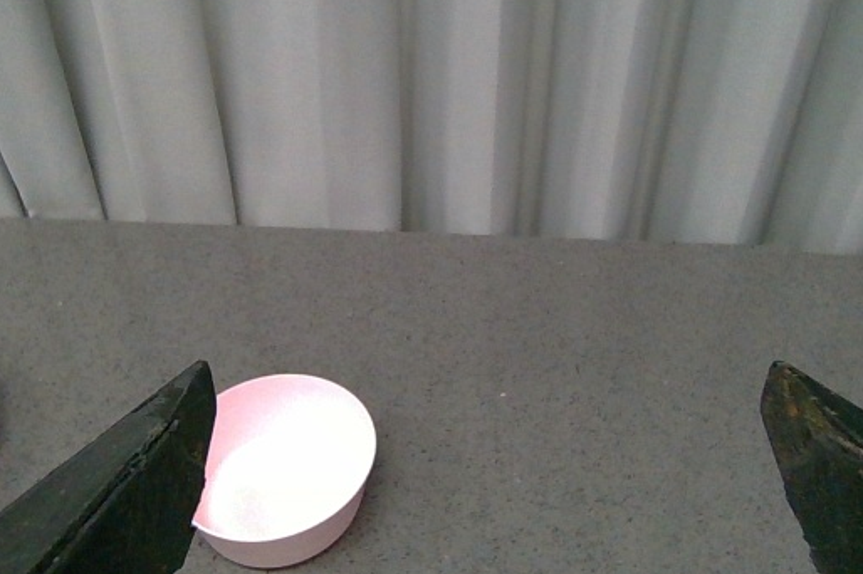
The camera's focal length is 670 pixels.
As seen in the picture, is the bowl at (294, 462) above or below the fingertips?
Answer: below
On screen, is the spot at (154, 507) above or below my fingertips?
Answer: below
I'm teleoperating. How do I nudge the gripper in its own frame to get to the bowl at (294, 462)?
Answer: 0.093 metres to the left, 0.288 metres down, 0.231 metres forward
